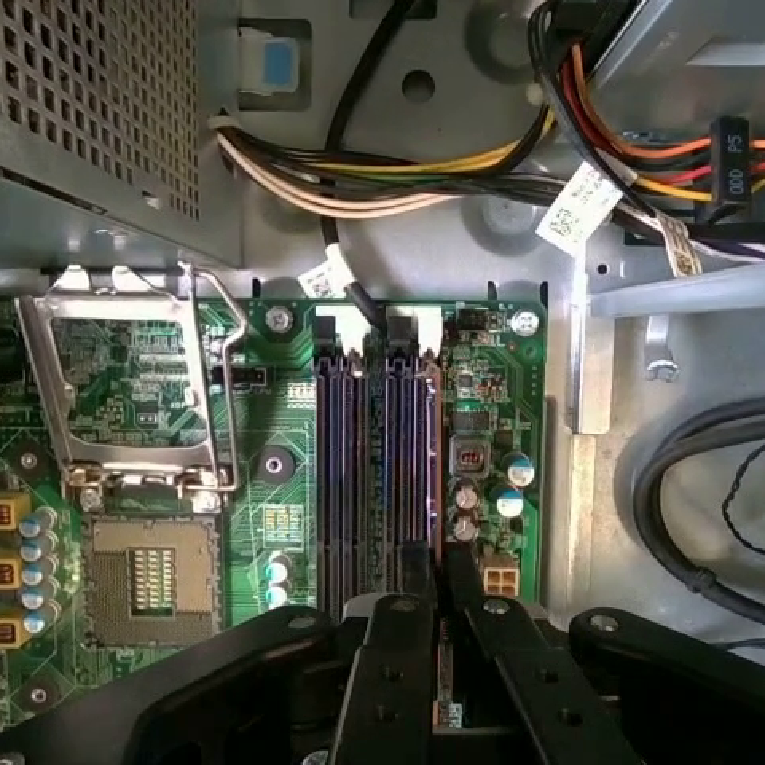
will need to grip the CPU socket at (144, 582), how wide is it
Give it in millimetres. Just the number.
40
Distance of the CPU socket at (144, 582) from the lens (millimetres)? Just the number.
192
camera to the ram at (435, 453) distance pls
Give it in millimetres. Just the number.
179
